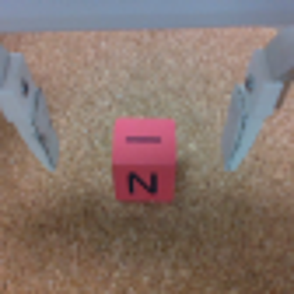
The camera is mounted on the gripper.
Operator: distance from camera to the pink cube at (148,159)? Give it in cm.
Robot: 18.1
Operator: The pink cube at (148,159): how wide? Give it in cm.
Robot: 2.9
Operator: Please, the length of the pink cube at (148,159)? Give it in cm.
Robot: 4.5
